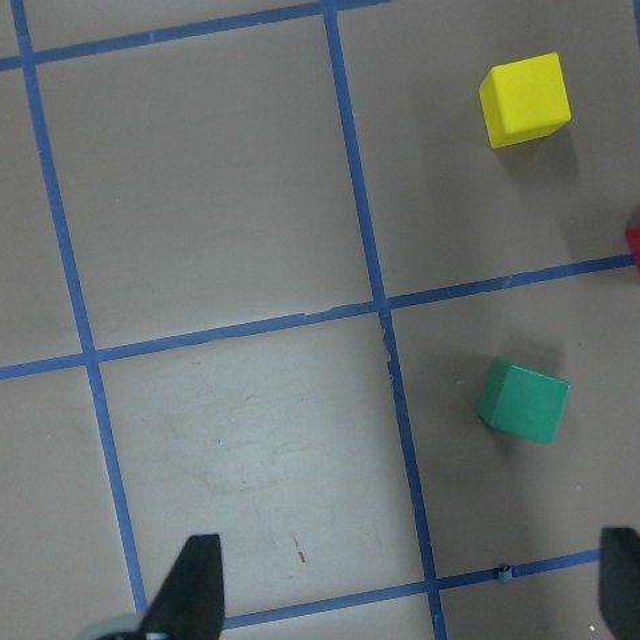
Input: The green cube near (524, 400) width (m)?
Output: 0.059
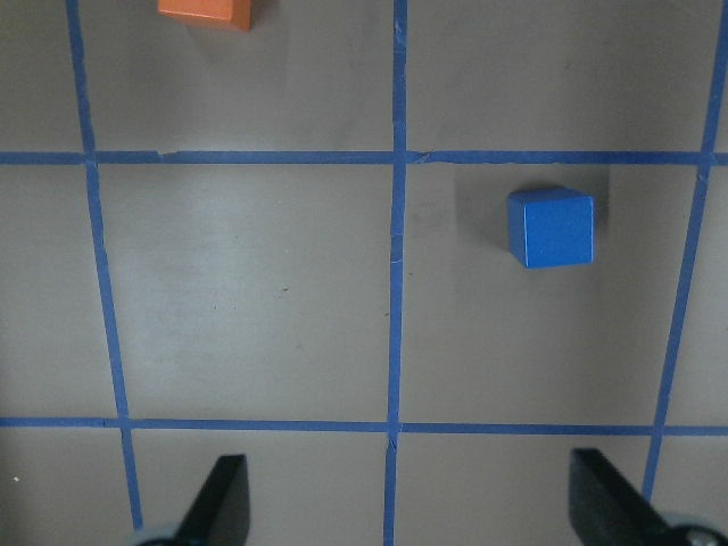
Input: The blue block width (m)?
Output: 0.061
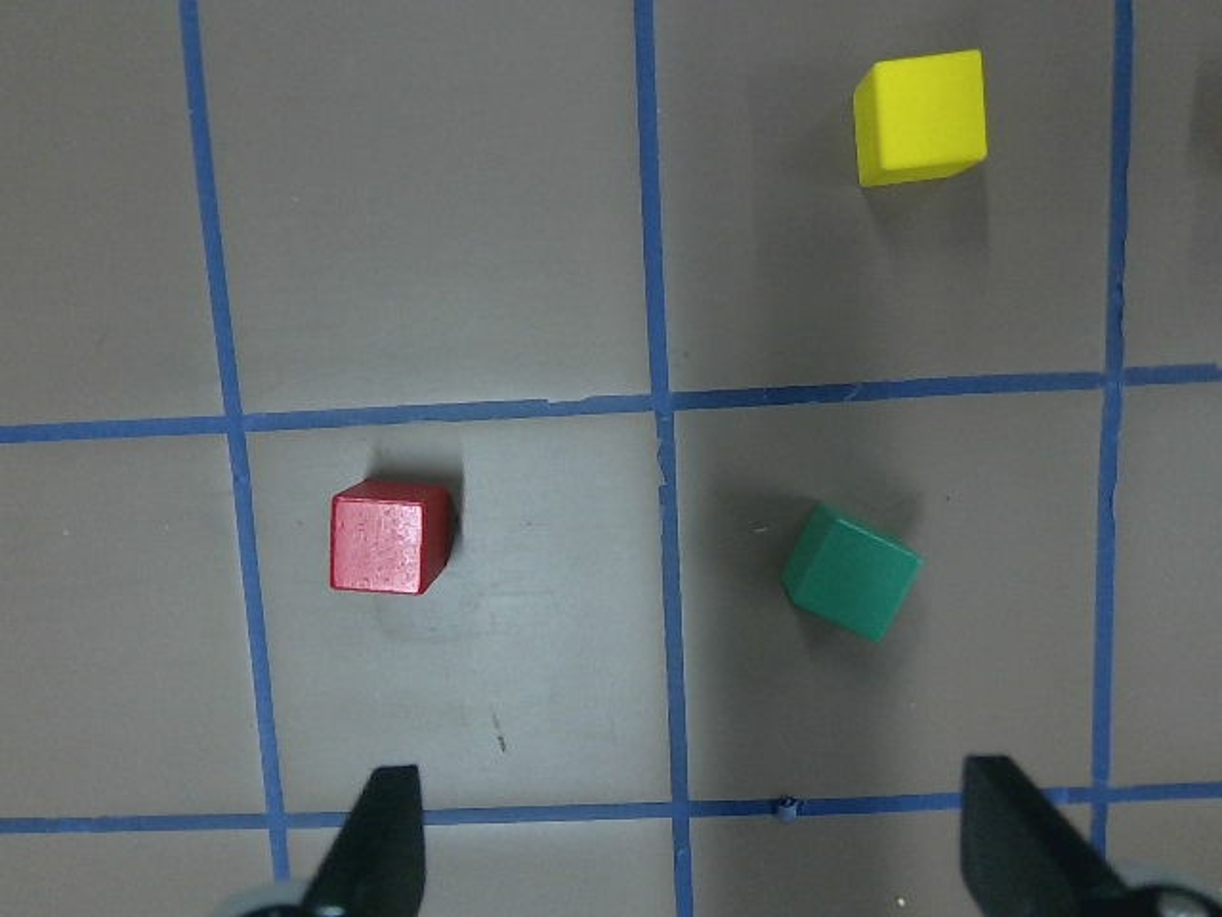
Input: The red block width (m)?
Output: 0.066
